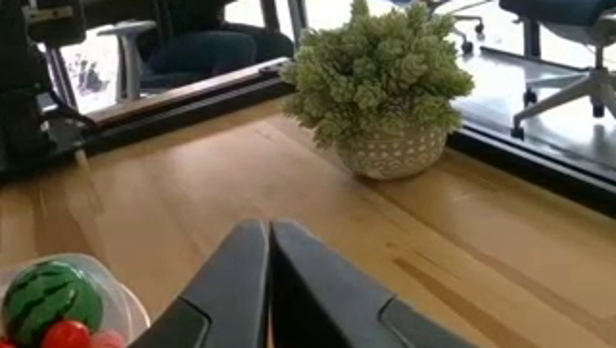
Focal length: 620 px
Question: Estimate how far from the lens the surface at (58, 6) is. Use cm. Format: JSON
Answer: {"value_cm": 54.1}

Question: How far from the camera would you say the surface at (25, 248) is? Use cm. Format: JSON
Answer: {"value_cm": 53.0}

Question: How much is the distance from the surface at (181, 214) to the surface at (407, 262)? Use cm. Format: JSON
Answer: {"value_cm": 20.8}

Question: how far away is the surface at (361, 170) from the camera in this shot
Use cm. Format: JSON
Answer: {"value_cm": 53.9}

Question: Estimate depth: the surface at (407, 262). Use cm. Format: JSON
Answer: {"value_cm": 44.1}

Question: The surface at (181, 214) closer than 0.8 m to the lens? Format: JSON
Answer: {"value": true}

